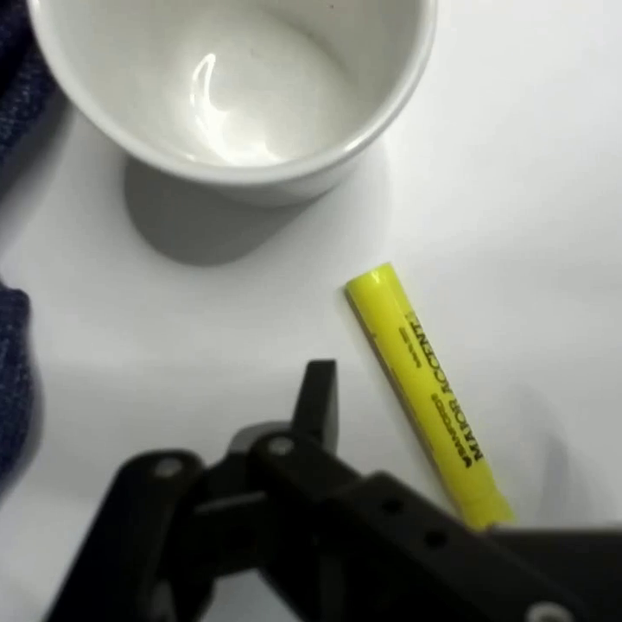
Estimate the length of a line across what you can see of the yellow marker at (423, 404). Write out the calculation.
Real size ≈ 1.9 cm
Edges: (406, 413), (452, 391)
Size in the image = sqrt((452 - 406)^2 + (413 - 391)^2) = 51 px
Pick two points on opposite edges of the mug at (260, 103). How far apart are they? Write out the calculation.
Real size ≈ 7.7 cm
Edges: (73, 103), (406, 103)
Size in the image = 406 - 73 = 333 px
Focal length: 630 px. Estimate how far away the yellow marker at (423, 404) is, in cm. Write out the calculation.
Depth = focal length * real size / size in the image = 630 * 1.9 / 51 = 23.5 cm
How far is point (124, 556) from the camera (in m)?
0.09
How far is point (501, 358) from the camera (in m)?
0.25
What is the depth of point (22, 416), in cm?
21.2
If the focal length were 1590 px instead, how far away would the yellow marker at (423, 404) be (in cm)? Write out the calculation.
Depth = focal length * real size / size in the image = 1590 * 1.9 / 51 = 59.2 cm
